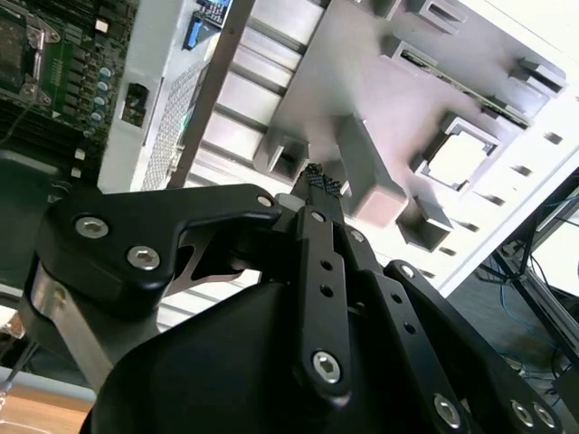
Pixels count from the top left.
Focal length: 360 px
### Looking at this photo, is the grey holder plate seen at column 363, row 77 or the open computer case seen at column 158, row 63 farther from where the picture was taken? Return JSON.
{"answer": "grey holder plate"}

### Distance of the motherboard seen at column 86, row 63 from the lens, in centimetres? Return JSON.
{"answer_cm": 29.3}

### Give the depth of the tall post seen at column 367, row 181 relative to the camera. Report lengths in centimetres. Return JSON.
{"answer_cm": 22.8}

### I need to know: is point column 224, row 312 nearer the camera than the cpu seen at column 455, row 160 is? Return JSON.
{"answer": true}

